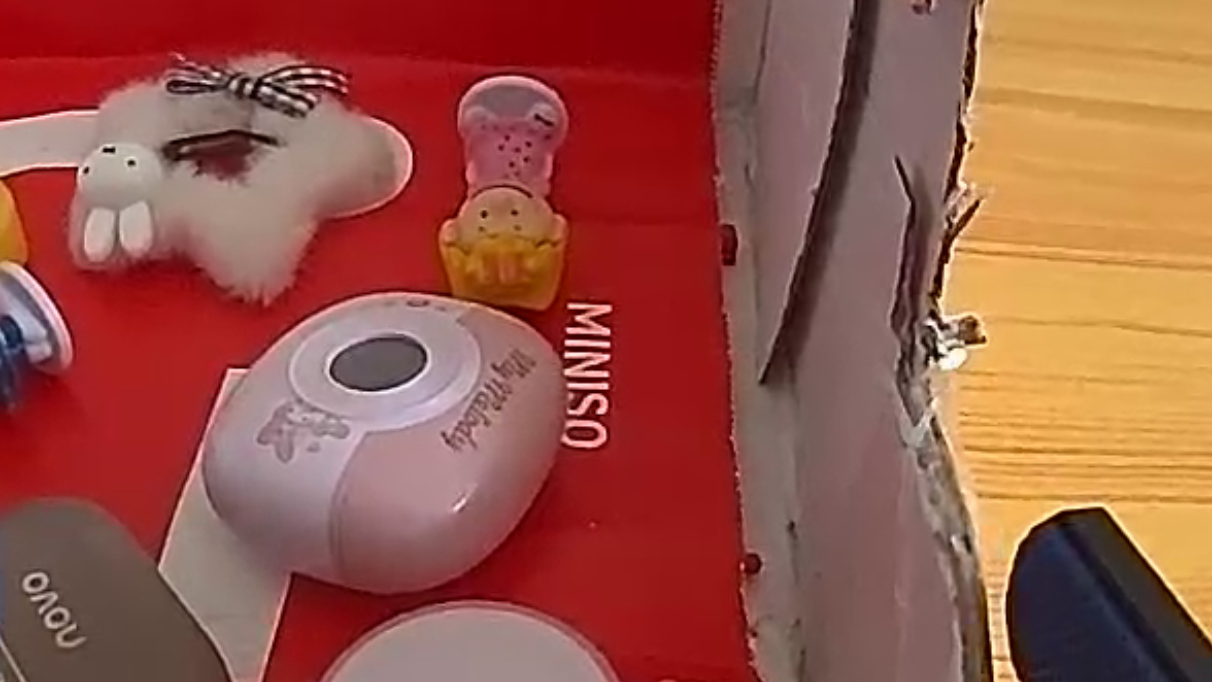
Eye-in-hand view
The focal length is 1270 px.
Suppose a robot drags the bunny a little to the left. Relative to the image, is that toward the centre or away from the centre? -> Away from the centre
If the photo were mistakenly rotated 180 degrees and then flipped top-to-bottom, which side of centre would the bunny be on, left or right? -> Right
